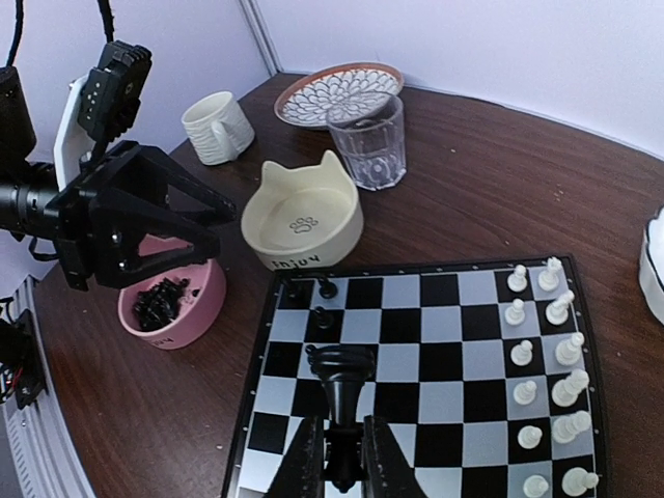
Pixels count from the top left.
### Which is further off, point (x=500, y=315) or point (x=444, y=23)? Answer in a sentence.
As for point (x=500, y=315) and point (x=444, y=23), the farther away is point (x=444, y=23).

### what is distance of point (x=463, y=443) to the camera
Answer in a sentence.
The estimated depth of point (x=463, y=443) from the camera is 20.2 cm.

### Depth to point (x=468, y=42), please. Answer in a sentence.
The distance from the camera to point (x=468, y=42) comes out to 43.9 cm.

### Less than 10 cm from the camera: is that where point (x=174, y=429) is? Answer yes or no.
No.

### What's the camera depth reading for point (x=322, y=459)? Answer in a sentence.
From where the picture was taken, point (x=322, y=459) is about 7.8 cm away.

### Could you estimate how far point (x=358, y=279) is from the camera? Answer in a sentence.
Seen from the camera, point (x=358, y=279) lies at a depth of 31.1 cm.

